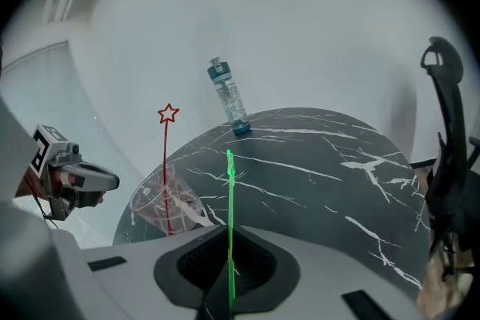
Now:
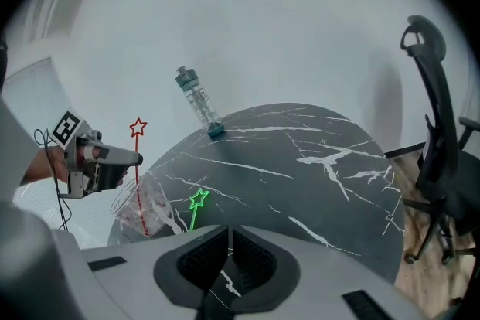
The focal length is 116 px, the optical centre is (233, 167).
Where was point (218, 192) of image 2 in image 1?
[262, 191]
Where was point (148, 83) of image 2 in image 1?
[170, 74]
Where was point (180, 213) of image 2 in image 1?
[216, 212]
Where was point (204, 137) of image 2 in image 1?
[228, 134]
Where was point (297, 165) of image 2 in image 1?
[341, 168]
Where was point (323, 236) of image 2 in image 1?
[375, 232]
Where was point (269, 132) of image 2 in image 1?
[304, 134]
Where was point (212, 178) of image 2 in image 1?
[250, 176]
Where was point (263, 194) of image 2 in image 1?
[315, 194]
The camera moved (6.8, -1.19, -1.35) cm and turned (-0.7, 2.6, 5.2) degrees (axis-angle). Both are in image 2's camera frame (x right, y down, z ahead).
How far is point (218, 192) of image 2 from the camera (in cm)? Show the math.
Same point in image 1: (262, 191)
Lens distortion: small
Without the rotation = (262, 191) rotated by (0.7, -2.6, -5.2) degrees = (258, 187)
Parallax in x = 258 - 218 = 40 px
Pixels from centre = 258 - 233 = 25 px
Depth = (focal length · move right - pixels from centre · move ahead) / parallax = (116 · 6.8 - 25 · (-1.35)) / 40 = (788.8 - (-33.75)) / 40 = 822.55 / 40 = 20.6 cm
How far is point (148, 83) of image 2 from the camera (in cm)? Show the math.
Same point in image 1: (170, 74)
Lens distortion: too large to triangulate
Depth ≈ 56.4 cm
